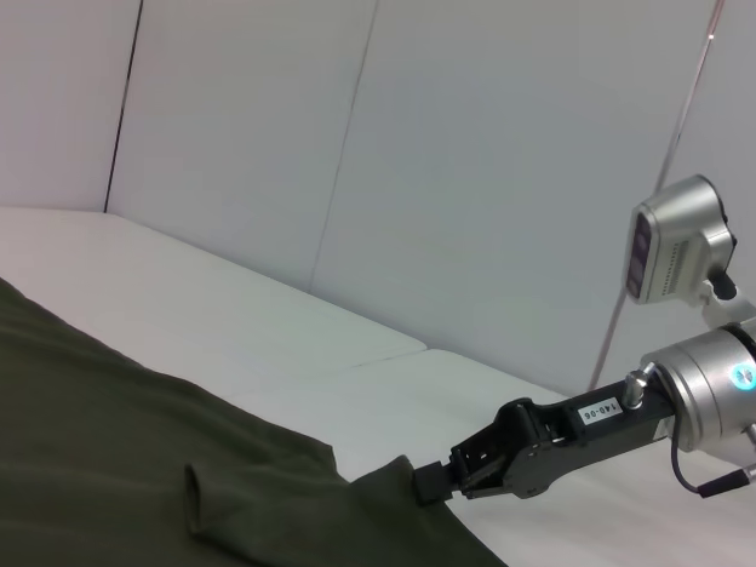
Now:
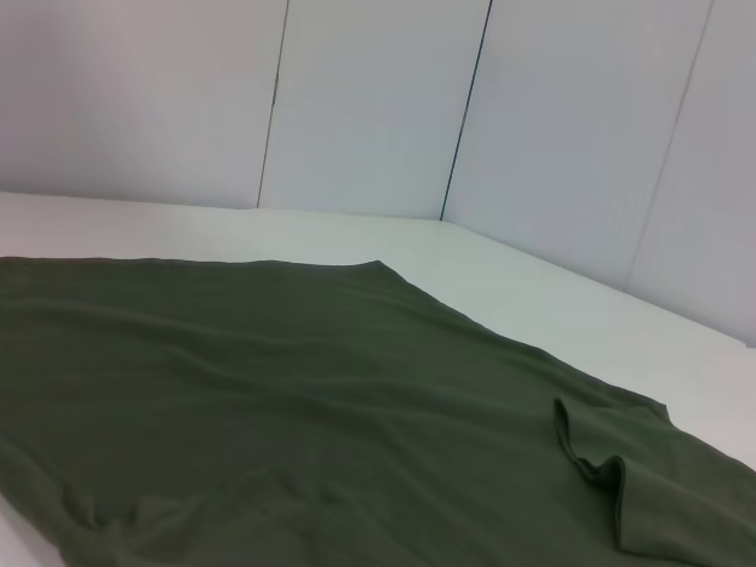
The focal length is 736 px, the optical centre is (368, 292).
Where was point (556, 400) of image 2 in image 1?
[188, 468]
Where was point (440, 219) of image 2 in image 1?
[103, 211]
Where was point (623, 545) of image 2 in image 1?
out of view
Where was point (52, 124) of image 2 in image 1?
out of view
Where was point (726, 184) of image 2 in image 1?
[400, 179]
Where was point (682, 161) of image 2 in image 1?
[358, 153]
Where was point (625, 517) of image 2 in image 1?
out of view
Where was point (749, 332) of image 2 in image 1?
[426, 332]
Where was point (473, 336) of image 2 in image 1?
[102, 371]
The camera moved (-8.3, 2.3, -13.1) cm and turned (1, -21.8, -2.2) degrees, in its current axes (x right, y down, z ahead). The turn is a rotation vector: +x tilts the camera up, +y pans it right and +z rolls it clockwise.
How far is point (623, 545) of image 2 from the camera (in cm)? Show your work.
Match in image 1: out of view, so can't triangulate
Depth ≈ 40.7 cm
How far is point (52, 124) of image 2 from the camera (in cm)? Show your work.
Match in image 1: out of view, so can't triangulate
Depth ≈ 92.4 cm
